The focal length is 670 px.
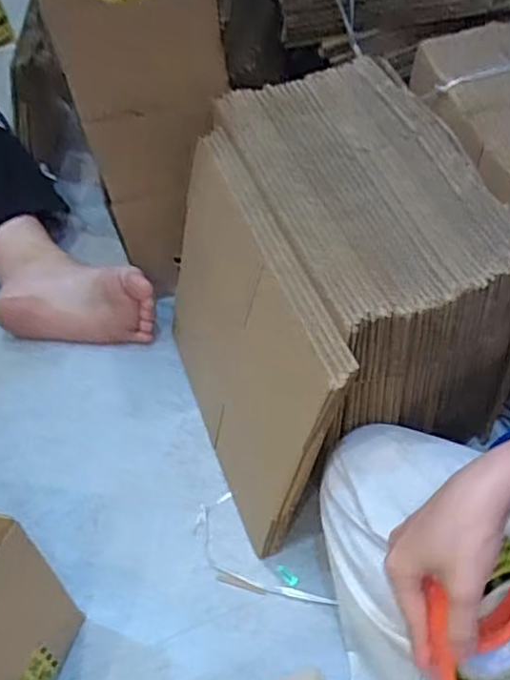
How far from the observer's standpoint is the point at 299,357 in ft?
1.814

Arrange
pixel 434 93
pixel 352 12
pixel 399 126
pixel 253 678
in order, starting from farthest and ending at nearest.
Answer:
1. pixel 352 12
2. pixel 434 93
3. pixel 399 126
4. pixel 253 678

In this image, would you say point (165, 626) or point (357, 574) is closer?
point (357, 574)

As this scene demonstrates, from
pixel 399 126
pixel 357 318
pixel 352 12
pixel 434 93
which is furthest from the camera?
pixel 352 12

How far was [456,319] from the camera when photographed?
55.0 cm

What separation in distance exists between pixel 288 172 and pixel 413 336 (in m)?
0.202

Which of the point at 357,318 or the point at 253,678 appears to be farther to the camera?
the point at 253,678

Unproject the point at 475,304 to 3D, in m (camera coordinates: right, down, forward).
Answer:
(0.182, -0.029, 0.551)

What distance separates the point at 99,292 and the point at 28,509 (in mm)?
260

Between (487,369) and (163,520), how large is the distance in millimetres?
366

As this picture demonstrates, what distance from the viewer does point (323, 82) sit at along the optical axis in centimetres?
73.9

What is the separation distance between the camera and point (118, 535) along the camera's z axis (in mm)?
701

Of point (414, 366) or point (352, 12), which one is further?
point (352, 12)

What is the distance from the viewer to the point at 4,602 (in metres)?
0.549

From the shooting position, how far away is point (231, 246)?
0.657m

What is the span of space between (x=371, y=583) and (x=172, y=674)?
0.220m

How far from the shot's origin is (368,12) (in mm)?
847

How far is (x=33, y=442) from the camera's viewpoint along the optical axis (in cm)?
79.3

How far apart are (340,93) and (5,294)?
0.462m

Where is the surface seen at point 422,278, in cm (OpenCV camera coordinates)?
(13.5, -4.7, 54.0)

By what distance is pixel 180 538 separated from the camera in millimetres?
692

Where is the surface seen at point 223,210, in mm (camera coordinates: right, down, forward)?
(-25, -115, 667)

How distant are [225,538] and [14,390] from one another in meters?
0.323
